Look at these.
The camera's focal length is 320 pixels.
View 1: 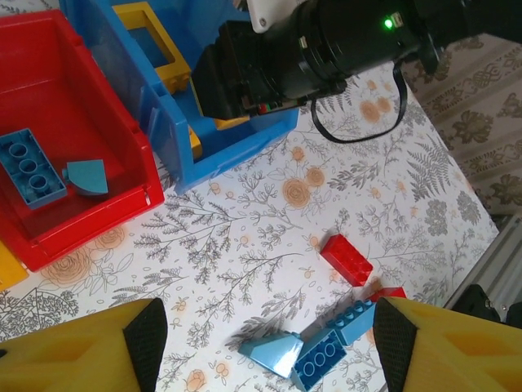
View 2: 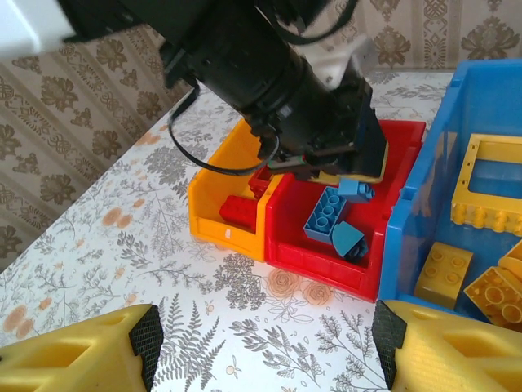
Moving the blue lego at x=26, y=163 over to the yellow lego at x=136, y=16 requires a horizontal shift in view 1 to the right.
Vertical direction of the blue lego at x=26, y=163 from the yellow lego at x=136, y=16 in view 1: down
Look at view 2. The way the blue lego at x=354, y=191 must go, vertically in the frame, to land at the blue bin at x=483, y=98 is up.
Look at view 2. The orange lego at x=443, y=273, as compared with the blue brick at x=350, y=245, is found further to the right in the image.
